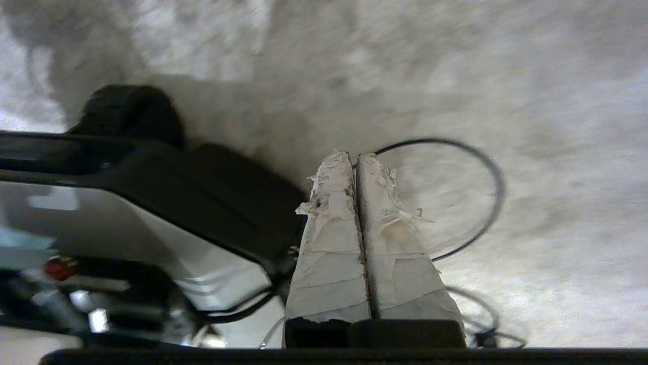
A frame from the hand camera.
In the real scene, the surface at [213, 113] and the surface at [265, 61] are separated by 4.7 inches, point to point.
In the real scene, the surface at [159, 270] and the surface at [43, 95] are separated by 16.0 inches, point to point.
In the real scene, the surface at [324, 23] and the surface at [276, 280] are separated by 11.9 inches, point to point.
In this photo, of the surface at [159, 270] and the surface at [43, 95], the one closer to the camera is the surface at [159, 270].
Relative to the camera, the surface at [324, 23] sits at a depth of 15.4 inches.
The distance from the camera to the surface at [554, 122] comes out to 16.9 inches.
In this image, the depth of the surface at [276, 280] is roughly 13.8 inches.
